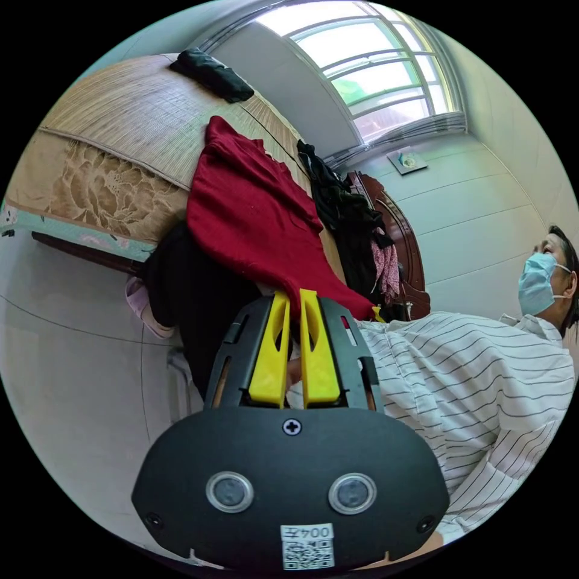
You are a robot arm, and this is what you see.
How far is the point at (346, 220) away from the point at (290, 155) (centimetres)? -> About 64.1 cm.
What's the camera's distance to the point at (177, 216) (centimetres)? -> Estimated at 32.9 cm.
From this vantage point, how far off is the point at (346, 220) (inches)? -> It's 47.1 in away.
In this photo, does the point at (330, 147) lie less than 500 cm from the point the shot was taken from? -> Yes.
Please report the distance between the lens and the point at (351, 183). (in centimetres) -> It's roughly 234.8 cm from the lens.
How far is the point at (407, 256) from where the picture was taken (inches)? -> It's about 73.1 in away.
